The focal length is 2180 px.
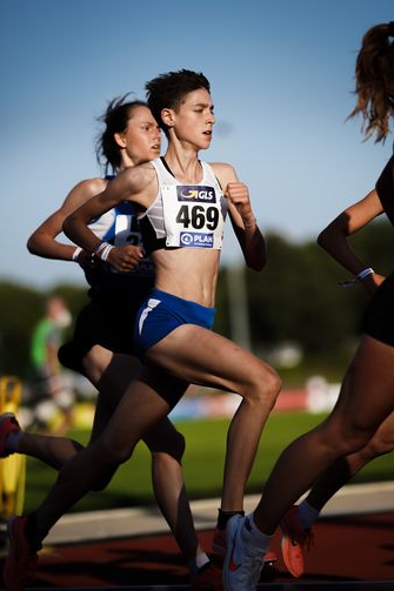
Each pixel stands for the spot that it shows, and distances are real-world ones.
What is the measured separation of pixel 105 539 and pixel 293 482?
7.75 metres

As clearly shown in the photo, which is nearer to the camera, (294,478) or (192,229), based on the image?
(294,478)

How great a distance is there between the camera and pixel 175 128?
10739 mm

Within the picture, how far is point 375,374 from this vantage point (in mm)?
7924

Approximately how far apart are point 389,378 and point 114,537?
8.63m

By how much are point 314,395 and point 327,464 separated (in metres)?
60.6

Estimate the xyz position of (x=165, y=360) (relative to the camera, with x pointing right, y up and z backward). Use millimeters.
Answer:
(-143, -291, -9806)

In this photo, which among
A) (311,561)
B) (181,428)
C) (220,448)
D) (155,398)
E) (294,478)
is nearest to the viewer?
(294,478)

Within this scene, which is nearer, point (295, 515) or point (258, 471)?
point (295, 515)

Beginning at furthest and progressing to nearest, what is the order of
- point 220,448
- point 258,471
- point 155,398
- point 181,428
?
1. point 181,428
2. point 220,448
3. point 258,471
4. point 155,398

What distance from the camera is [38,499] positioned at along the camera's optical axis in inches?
886

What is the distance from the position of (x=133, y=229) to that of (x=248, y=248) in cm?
160

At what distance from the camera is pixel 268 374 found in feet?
31.3

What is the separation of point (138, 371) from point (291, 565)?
1.39 metres

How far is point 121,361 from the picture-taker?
38.7 feet

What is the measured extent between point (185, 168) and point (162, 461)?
5.19 ft

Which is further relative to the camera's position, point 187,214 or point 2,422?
point 2,422

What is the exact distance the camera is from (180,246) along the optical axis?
10140 millimetres

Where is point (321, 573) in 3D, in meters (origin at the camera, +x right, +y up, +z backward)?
(0.69, -1.53, -12.01)

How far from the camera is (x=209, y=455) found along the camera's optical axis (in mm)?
33198

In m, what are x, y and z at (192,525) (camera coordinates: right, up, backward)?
(-0.02, -1.14, -10.76)

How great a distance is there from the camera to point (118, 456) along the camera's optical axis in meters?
10.5

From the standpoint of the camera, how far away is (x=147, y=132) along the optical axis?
1271cm
